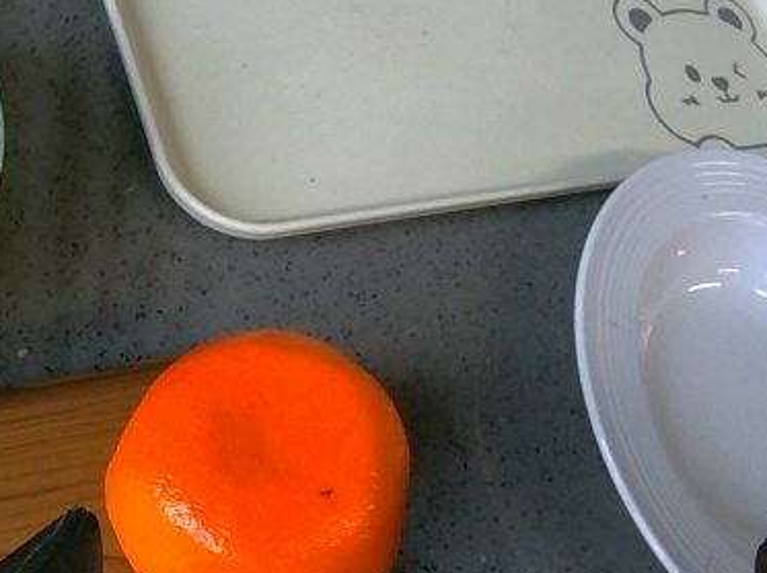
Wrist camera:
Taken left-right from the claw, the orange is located 1 inch left.
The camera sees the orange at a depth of 7 inches.
